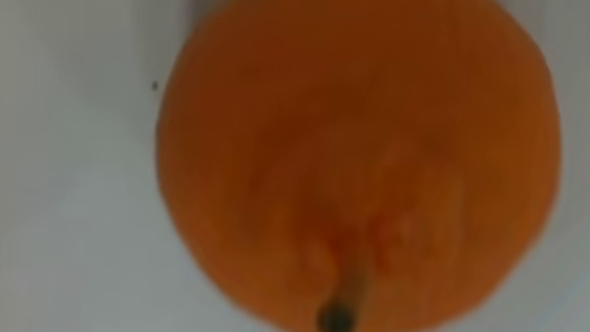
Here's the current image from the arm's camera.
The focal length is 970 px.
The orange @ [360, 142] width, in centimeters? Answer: ~7.8 centimeters
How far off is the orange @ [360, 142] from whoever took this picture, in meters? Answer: ~0.165 meters
